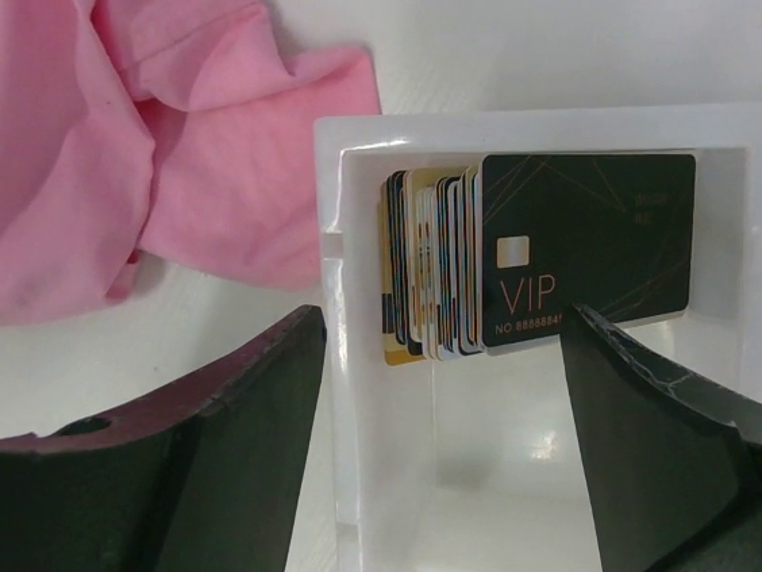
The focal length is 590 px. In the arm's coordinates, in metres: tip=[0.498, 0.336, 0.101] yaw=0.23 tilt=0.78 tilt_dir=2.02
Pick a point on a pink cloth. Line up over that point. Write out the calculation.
Pink cloth: at (97, 112)
Spot straight below the gripper: (455, 299)
Error right in the image ≈ -0.162 m
Error up in the image ≈ 0.061 m
Image right, in the arm's axes = (cos(yaw), sin(yaw)) = (cos(0.23), sin(0.23)) = (0.974, 0.228)
Image up, in the arm's axes = (-sin(yaw), cos(yaw)) = (-0.228, 0.974)
Move = error right × image right + error up × image up = -0.162 × (0.974, 0.228) + 0.061 × (-0.228, 0.974) = (-0.172, 0.022) m
Goal = tip + move = (0.498, 0.336) + (-0.172, 0.022) = (0.326, 0.358) m
Distance to move = √((-0.172)² + 0.022²) = 0.173 m
Lined up already (within 0.02 m)? 0.173 ≥ 0.02, so no
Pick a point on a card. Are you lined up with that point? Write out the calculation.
Card: at (587, 214)
Spot straight below the gripper: (455, 299)
Error right in the image ≈ 0.036 m
Error up in the image ≈ 0.023 m
Image right, in the arm's axes = (cos(yaw), sin(yaw)) = (cos(0.23), sin(0.23)) = (0.974, 0.228)
Image up, in the arm's axes = (-sin(yaw), cos(yaw)) = (-0.228, 0.974)
Move = error right × image right + error up × image up = 0.036 × (0.974, 0.228) + 0.023 × (-0.228, 0.974) = (0.030, 0.031) m
Goal = tip + move = (0.498, 0.336) + (0.030, 0.031) = (0.528, 0.367) m
Distance to move = √(0.030² + 0.031²) = 0.043 m
Lined up (within 0.02 m)? 0.043 ≥ 0.02, so no
